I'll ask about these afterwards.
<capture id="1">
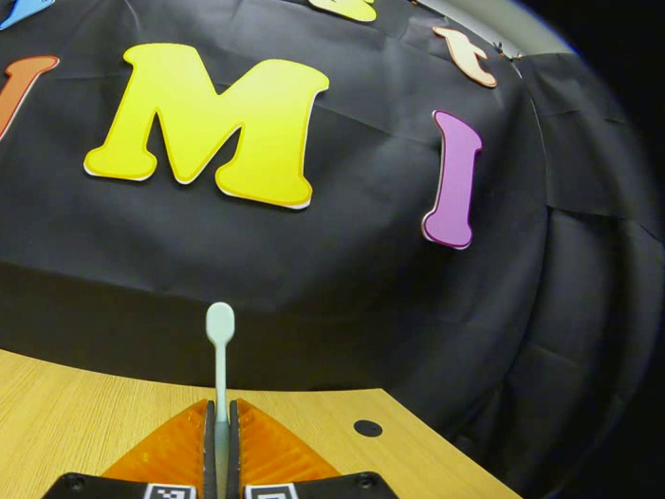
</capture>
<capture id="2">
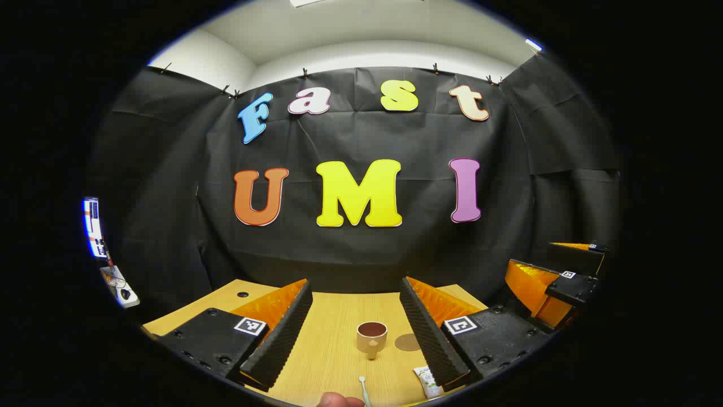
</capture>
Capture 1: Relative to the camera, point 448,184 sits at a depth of 0.59 m.
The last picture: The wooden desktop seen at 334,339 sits 0.38 m from the camera.
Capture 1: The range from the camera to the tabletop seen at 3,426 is 0.12 m.
